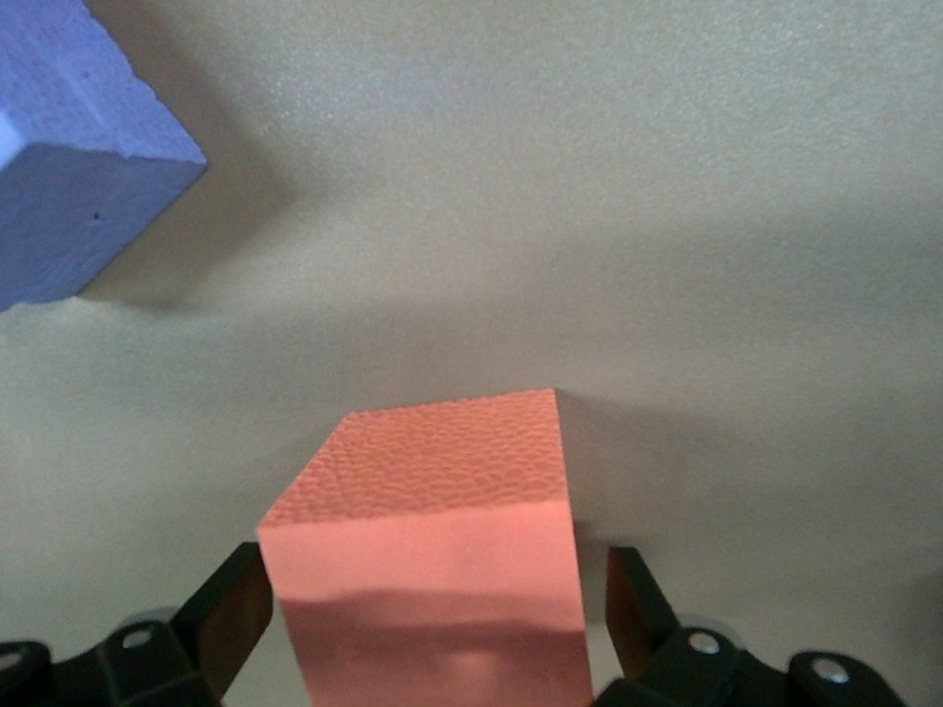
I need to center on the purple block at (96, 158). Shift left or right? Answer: Left
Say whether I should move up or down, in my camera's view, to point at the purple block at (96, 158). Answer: Up
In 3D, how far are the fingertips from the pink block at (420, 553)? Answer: 0.068 m
